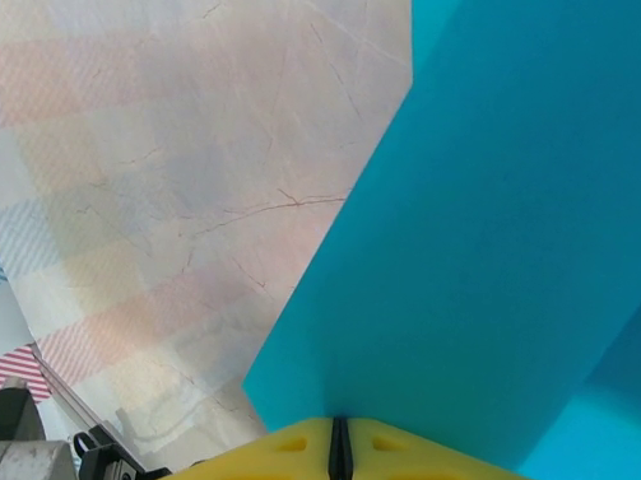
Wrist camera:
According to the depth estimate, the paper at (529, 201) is 7.1 centimetres from the camera.
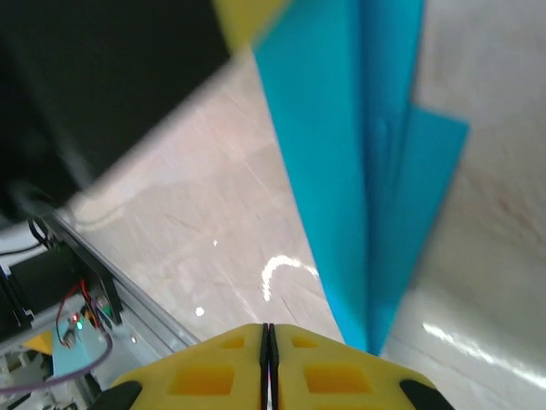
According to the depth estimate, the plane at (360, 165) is 9.7 centimetres from the camera.
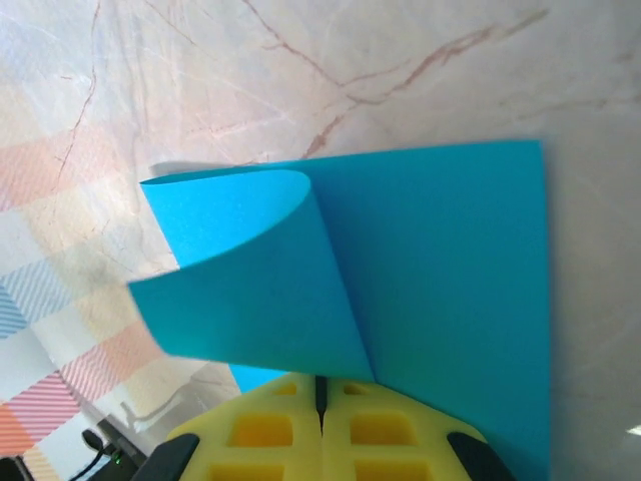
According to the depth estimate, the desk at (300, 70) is 5.8 centimetres from the camera.
